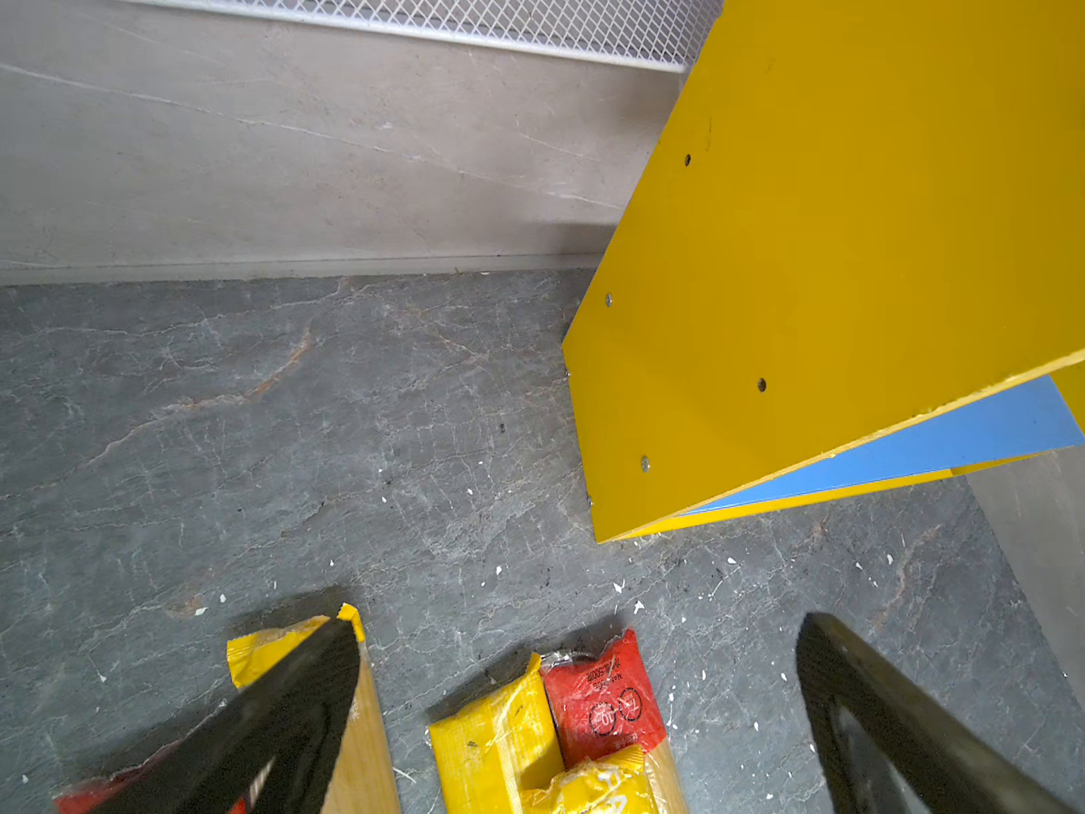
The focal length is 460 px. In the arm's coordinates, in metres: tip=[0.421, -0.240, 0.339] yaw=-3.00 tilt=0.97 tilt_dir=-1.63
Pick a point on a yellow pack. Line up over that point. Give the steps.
Yellow pack: pixel (497, 753)
Where the gripper would land: (469, 640)
Offset right in the image ~ 0.024 m
Offset up in the image ~ -0.067 m
Image right, in the arm's axes = (cos(yaw), sin(yaw)) = (cos(-3.00), sin(-3.00)) = (-0.990, -0.141)
Image up, in the arm's axes = (-sin(yaw), cos(yaw)) = (0.141, -0.990)
Move = offset right * image right + offset up * image up = 0.024 * (-0.990, -0.141) + (-0.067) * (0.141, -0.990) = (-0.033, 0.063) m
New position = tip + move = (0.421, -0.240) + (-0.033, 0.063) = (0.388, -0.177) m
Distance to move = sqrt((-0.033)**2 + 0.063**2) = 0.071 m
Lined up to begin with (within 0.02 m)? 0.071 >= 0.02, so no
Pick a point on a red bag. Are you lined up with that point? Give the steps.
Red bag: pixel (601, 693)
Where the gripper would land: (469, 640)
Offset right in the image ~ 0.103 m
Offset up in the image ~ -0.036 m
Image right, in the arm's axes = (cos(yaw), sin(yaw)) = (cos(-3.00), sin(-3.00)) = (-0.990, -0.141)
Image up, in the arm's axes = (-sin(yaw), cos(yaw)) = (0.141, -0.990)
Move = offset right * image right + offset up * image up = 0.103 * (-0.990, -0.141) + (-0.036) * (0.141, -0.990) = (-0.107, 0.021) m
New position = tip + move = (0.421, -0.240) + (-0.107, 0.021) = (0.314, -0.219) m
Distance to move = sqrt((-0.107)**2 + 0.021**2) = 0.109 m
Lined up (within 0.02 m)? 0.109 >= 0.02, so no
